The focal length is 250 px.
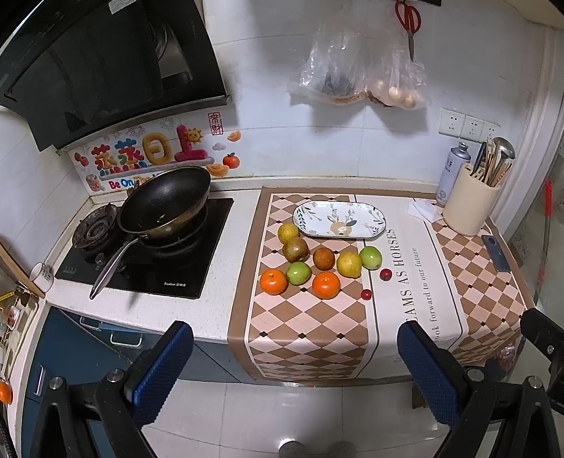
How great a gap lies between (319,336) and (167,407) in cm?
111.8

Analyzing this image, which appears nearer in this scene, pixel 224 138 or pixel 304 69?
pixel 304 69

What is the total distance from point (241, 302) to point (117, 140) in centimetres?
80.3

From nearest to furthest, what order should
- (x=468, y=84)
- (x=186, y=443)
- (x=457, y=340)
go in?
(x=457, y=340) → (x=468, y=84) → (x=186, y=443)

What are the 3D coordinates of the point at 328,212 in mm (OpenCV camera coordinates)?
(144, -53, 769)

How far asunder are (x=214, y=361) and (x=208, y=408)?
0.615m

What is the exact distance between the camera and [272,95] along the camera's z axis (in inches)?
26.44

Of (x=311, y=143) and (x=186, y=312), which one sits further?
(x=311, y=143)

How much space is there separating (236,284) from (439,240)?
0.615 m

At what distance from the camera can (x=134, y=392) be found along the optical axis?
0.059 metres

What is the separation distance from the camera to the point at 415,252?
0.631 meters

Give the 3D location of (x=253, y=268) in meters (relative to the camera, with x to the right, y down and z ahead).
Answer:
(-0.076, 0.102, 0.642)

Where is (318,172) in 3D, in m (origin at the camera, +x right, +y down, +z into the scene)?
(0.127, -0.201, 0.852)

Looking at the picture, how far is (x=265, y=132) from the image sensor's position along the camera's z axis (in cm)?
76.2

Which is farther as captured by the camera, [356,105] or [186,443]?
[186,443]

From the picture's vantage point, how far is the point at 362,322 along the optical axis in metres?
0.503

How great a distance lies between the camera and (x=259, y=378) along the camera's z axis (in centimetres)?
67.9

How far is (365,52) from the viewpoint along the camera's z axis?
49.3cm

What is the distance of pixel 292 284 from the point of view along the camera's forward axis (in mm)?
582

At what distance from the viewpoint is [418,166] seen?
778 millimetres

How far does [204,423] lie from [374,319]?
1.058m

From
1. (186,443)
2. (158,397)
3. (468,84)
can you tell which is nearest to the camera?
(158,397)

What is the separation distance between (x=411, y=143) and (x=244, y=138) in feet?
1.838
